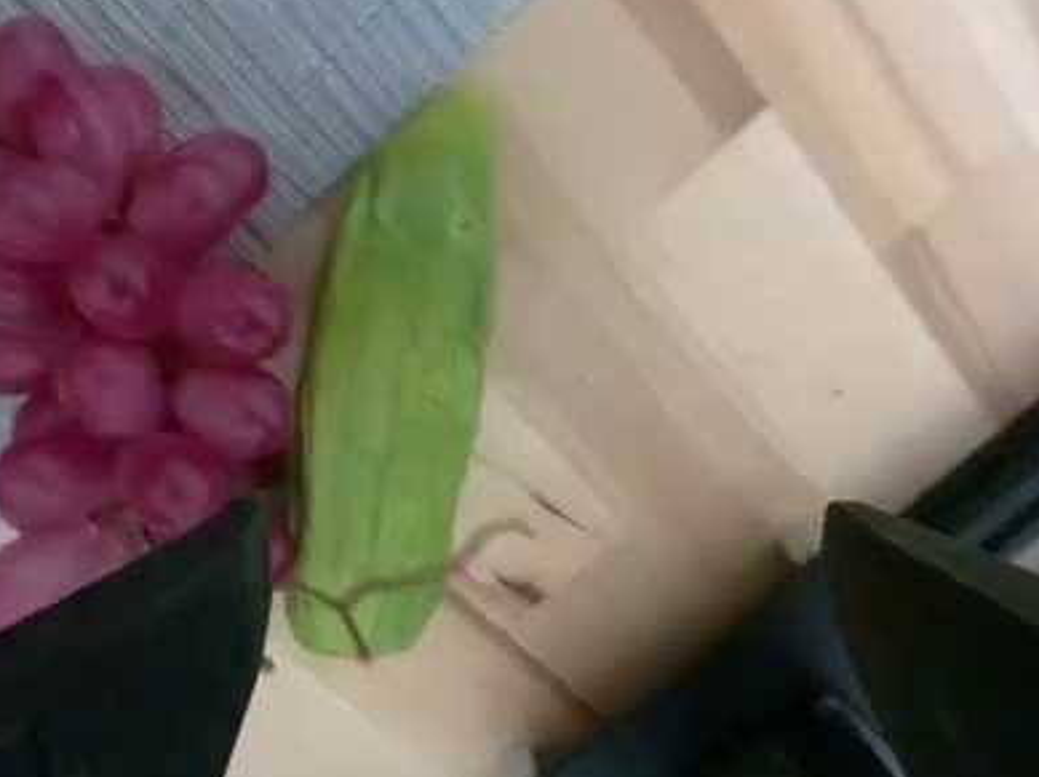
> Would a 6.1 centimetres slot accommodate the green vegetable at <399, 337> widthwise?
yes
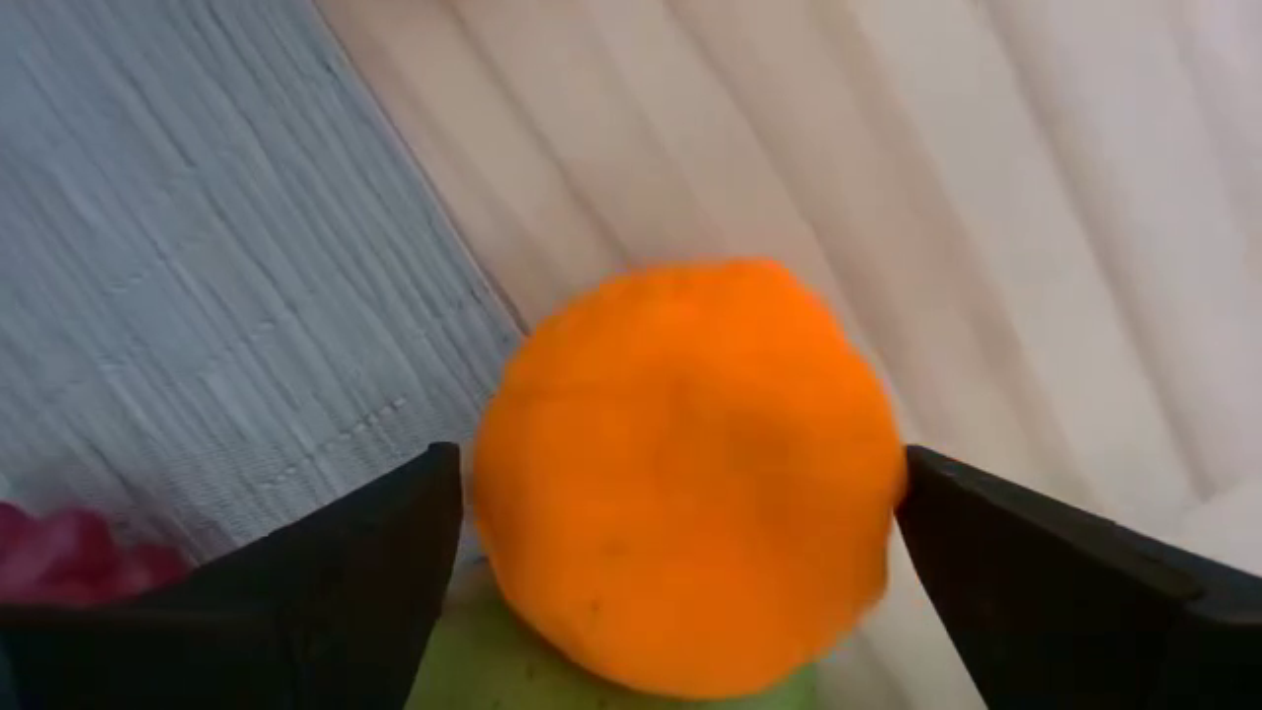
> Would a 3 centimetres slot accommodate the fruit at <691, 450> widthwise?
no
